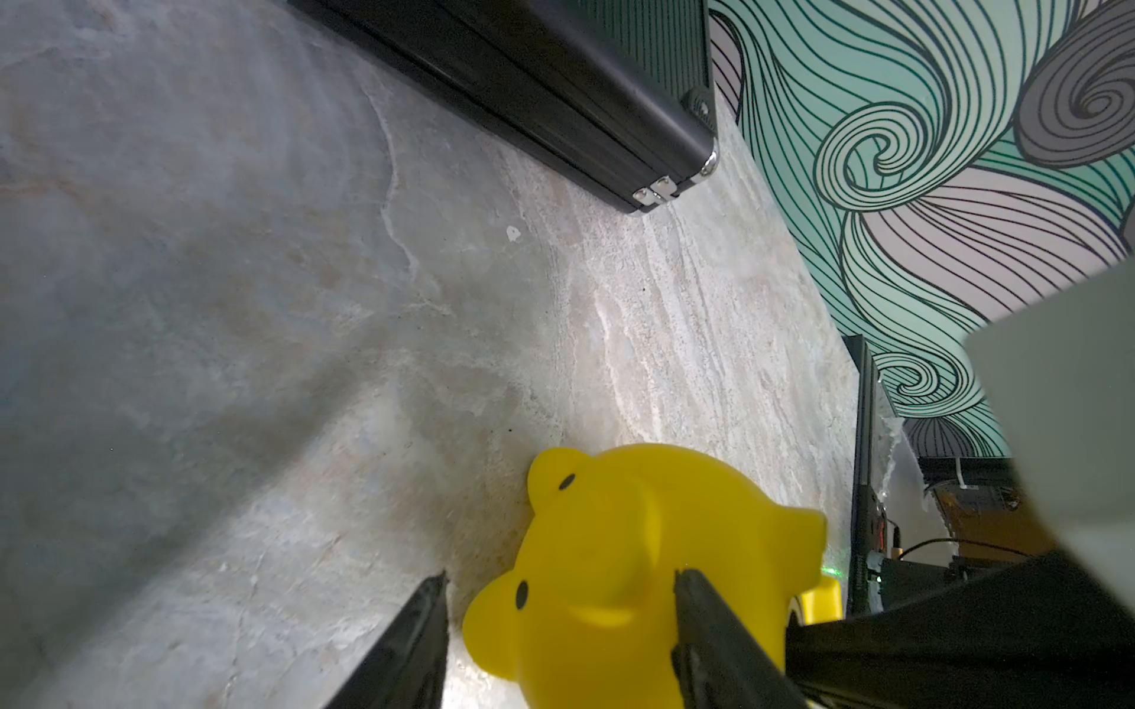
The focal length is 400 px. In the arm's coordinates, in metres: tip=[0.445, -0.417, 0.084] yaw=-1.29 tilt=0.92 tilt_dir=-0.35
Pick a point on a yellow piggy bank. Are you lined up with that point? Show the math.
Yellow piggy bank: pixel (644, 513)
Going straight down, the gripper lands at: (441, 541)
Error right in the image ≈ 0.031 m
Error up in the image ≈ 0.013 m
Image right, in the arm's axes = (cos(yaw), sin(yaw)) = (cos(-1.29), sin(-1.29)) = (0.277, -0.961)
Image up, in the arm's axes = (-sin(yaw), cos(yaw)) = (0.961, 0.277)
Move = error right × image right + error up × image up = 0.031 × (0.277, -0.961) + 0.013 × (0.961, 0.277) = (0.021, -0.026) m
Target = tip + move = (0.445, -0.417) + (0.021, -0.026) = (0.466, -0.443) m
Distance to move = √(0.021² + (-0.026)²) = 0.033 m
Lined up (within 0.02 m)? 0.033 ≥ 0.02, so no
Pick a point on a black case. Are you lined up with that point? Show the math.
Black case: pixel (569, 75)
Going straight down, the gripper lands at: (441, 541)
Error right in the image ≈ 0.025 m
Error up in the image ≈ 0.177 m
Image right, in the arm's axes = (cos(yaw), sin(yaw)) = (cos(-1.29), sin(-1.29)) = (0.277, -0.961)
Image up, in the arm's axes = (-sin(yaw), cos(yaw)) = (0.961, 0.277)
Move = error right × image right + error up × image up = 0.025 × (0.277, -0.961) + 0.177 × (0.961, 0.277) = (0.177, 0.025) m
Target = tip + move = (0.445, -0.417) + (0.177, 0.025) = (0.622, -0.392) m
Distance to move = √(0.177² + 0.025²) = 0.179 m
Lined up (within 0.02 m)? 0.179 ≥ 0.02, so no
